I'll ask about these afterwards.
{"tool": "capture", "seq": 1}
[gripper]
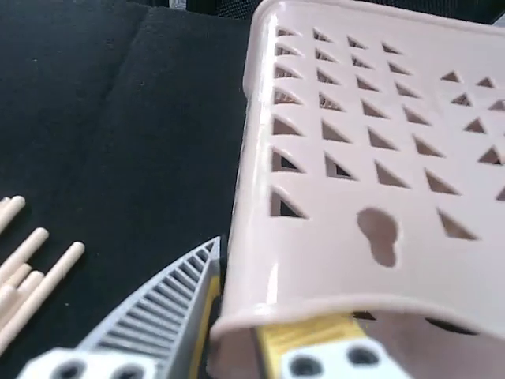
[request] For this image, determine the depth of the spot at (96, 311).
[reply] about 15.1 centimeters
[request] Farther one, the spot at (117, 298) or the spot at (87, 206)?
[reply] the spot at (87, 206)
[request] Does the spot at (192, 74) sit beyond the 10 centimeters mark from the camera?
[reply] yes
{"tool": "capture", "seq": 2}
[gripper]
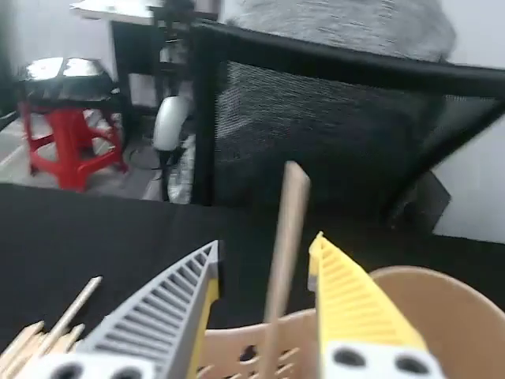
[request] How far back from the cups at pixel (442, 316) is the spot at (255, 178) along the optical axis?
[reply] about 41.4 centimeters
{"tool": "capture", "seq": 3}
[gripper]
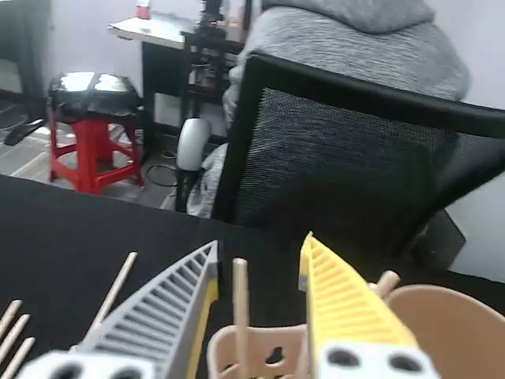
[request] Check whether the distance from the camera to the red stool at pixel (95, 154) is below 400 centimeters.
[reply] yes
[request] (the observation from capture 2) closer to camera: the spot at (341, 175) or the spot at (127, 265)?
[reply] the spot at (127, 265)
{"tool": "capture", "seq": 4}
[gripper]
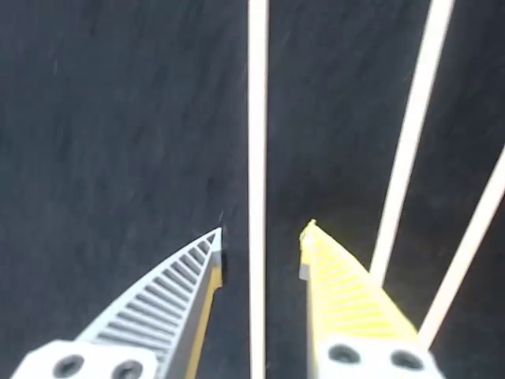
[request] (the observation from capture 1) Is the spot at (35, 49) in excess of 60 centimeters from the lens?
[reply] no
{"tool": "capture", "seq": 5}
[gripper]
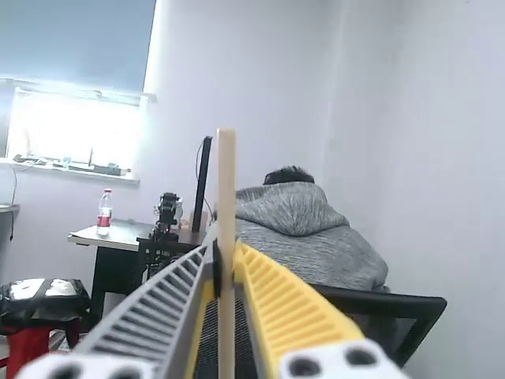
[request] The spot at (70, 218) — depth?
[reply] about 204.4 centimeters
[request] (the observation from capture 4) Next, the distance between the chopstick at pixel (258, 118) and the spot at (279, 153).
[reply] about 1.6 centimeters
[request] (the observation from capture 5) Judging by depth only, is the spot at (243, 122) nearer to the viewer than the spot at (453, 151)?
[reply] no
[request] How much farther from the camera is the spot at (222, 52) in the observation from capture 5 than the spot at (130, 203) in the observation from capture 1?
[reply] 183.0 centimeters
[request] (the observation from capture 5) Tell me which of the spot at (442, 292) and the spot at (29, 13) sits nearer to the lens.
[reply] the spot at (442, 292)
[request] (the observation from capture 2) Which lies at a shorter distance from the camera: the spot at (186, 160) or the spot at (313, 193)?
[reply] the spot at (313, 193)
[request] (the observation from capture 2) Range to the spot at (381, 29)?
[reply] about 60.9 centimeters
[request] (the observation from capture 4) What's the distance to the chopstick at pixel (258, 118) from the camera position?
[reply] about 14.2 centimeters
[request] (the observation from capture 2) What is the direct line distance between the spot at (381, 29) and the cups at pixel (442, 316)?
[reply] about 55.4 centimeters
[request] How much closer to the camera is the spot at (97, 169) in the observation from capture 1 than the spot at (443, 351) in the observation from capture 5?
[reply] 94.4 centimeters
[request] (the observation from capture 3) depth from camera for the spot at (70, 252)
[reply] about 40.7 centimeters
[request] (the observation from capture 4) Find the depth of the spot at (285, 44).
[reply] about 13.6 centimeters
